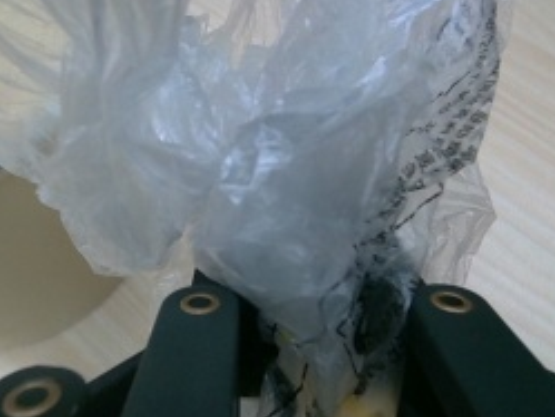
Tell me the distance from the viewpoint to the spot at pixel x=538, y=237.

~244 mm

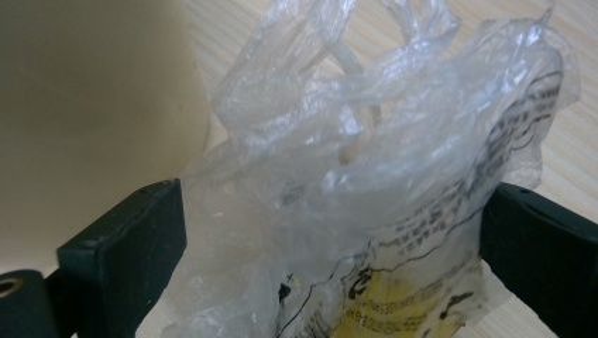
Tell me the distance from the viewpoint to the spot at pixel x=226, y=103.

~160 mm

